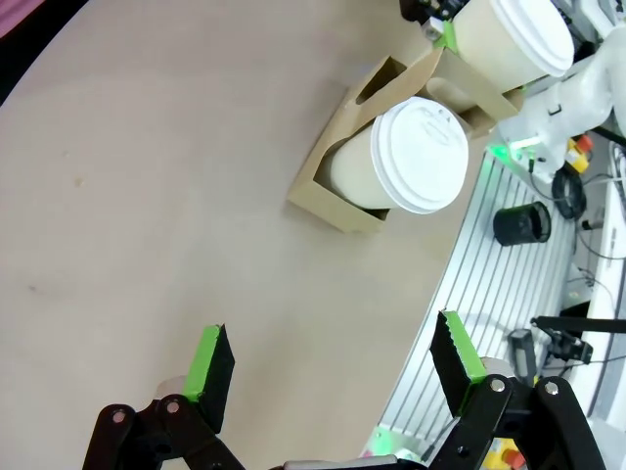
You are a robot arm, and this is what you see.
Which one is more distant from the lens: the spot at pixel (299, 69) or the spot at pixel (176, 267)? The spot at pixel (299, 69).
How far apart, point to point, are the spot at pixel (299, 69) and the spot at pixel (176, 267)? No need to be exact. 0.29 m.
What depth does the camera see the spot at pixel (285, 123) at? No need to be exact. 0.41 m.
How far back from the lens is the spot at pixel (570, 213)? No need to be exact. 0.76 m.
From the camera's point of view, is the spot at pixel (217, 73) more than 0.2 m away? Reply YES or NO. YES.
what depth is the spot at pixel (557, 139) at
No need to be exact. 0.61 m.
